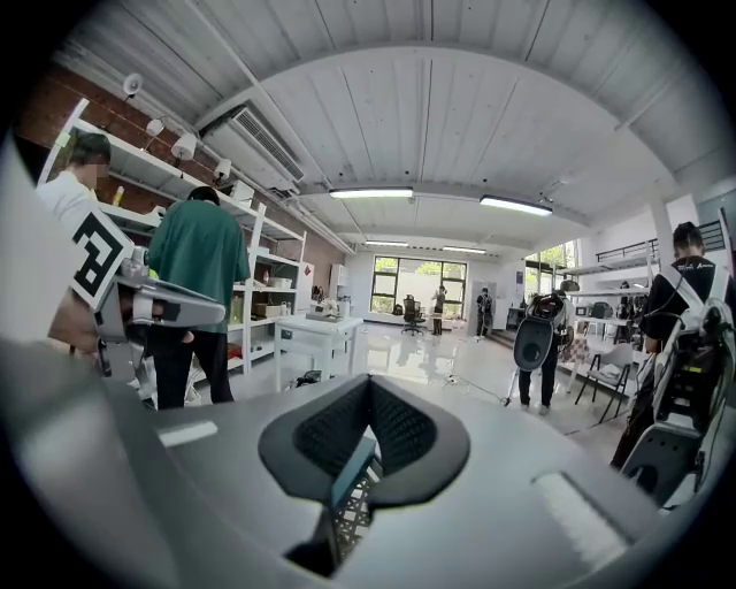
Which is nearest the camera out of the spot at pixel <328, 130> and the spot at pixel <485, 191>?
The spot at pixel <328, 130>
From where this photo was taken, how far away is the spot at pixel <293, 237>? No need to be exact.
8 ft
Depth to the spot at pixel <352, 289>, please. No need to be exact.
18 ft
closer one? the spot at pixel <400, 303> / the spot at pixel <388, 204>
The spot at pixel <388, 204>
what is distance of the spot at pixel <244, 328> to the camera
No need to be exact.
5 ft
